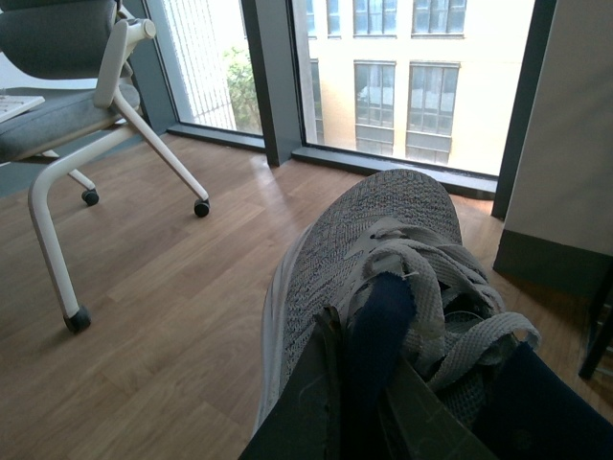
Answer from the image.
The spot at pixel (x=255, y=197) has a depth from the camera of 139.4 cm.
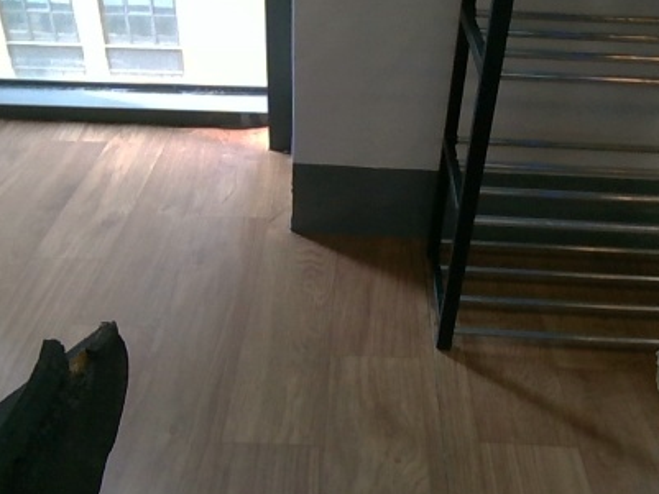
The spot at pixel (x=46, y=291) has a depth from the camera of 88.2 cm.
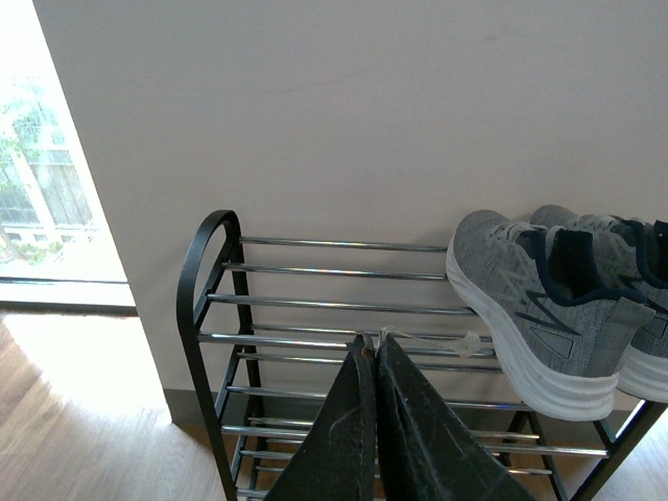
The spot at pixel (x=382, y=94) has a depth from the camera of 46.4 cm.
